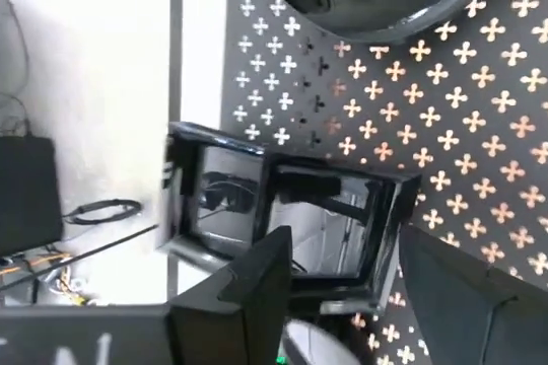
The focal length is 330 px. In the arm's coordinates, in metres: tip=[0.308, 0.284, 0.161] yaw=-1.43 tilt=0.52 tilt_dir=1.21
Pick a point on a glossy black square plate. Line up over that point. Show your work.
Glossy black square plate: pixel (224, 203)
Spot straight below the gripper: (372, 226)
Offset right in the image ≈ -0.063 m
Offset up in the image ≈ 0.007 m
Image right, in the arm's axes = (cos(yaw), sin(yaw)) = (cos(-1.43), sin(-1.43)) = (0.140, -0.990)
Image up, in the arm's axes = (-sin(yaw), cos(yaw)) = (0.990, 0.140)
Move = offset right × image right + offset up × image up = -0.063 × (0.140, -0.990) + 0.007 × (0.990, 0.140) = (-0.002, 0.063) m
New position = tip + move = (0.308, 0.284) + (-0.002, 0.063) = (0.306, 0.347) m
Length of the move = √((-0.002)² + 0.063²) = 0.063 m
Lined up to begin with (within 0.02 m)? 0.063 ≥ 0.02, so no
